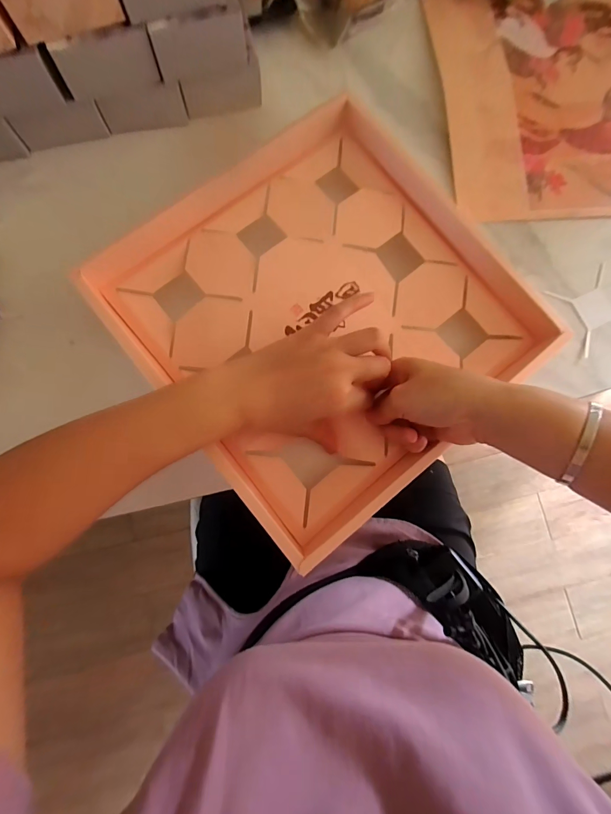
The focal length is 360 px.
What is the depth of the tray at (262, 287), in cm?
35.2
